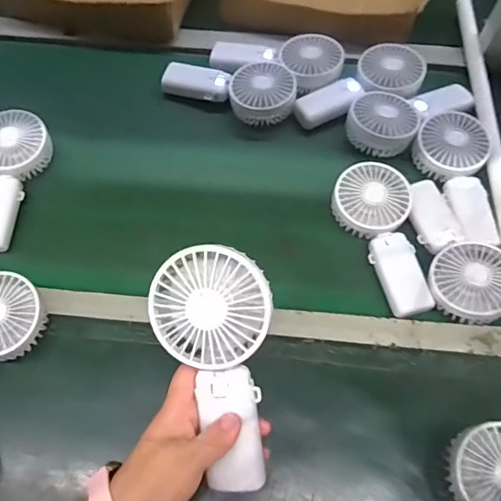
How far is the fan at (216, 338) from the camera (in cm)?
35.2
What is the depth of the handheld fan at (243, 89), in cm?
67.1
